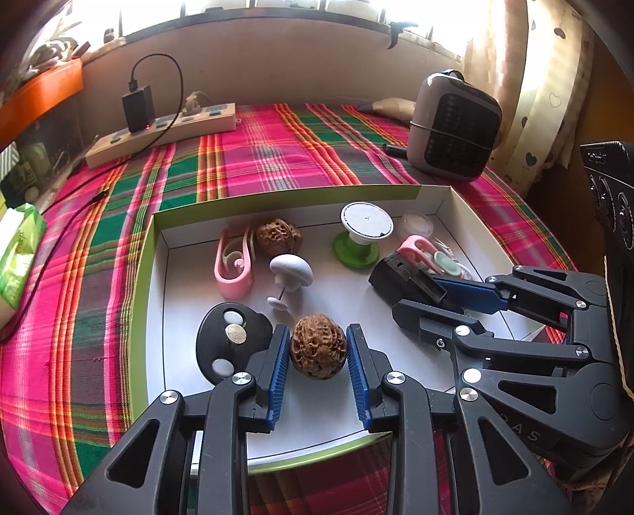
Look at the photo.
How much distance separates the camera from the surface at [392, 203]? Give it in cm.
Somewhere near 18.6 centimeters.
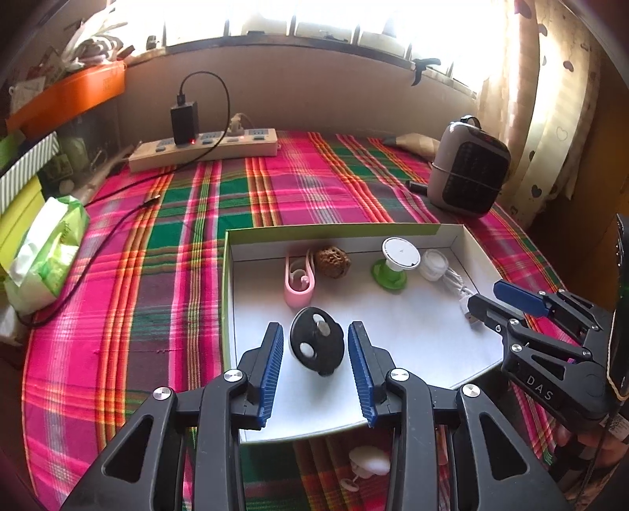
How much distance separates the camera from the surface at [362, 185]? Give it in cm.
Somewhere near 31.5 centimeters.
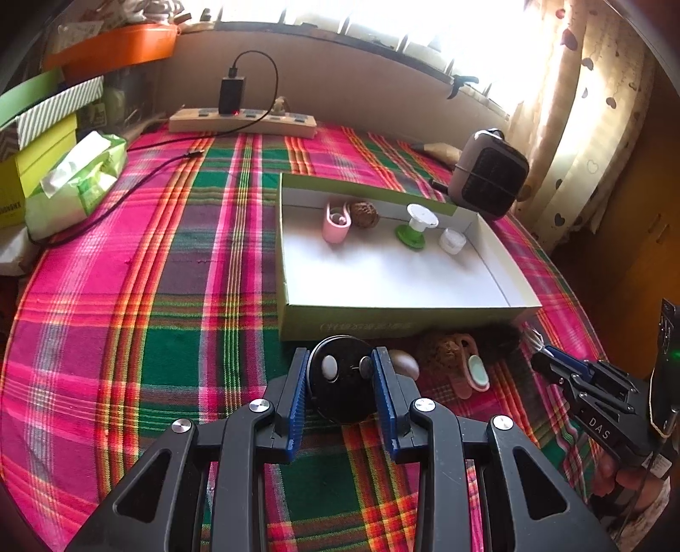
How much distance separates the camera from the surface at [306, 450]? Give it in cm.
Somewhere near 11.6 centimeters.
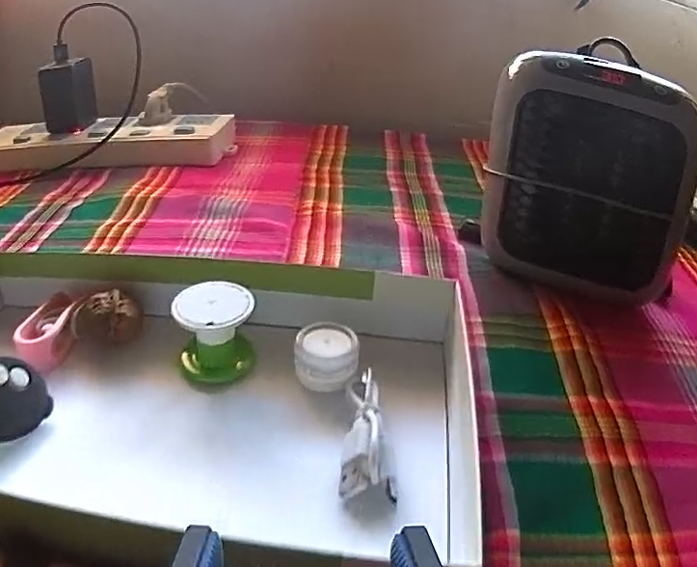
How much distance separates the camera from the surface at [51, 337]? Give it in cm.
Somewhere near 24.0 centimeters.
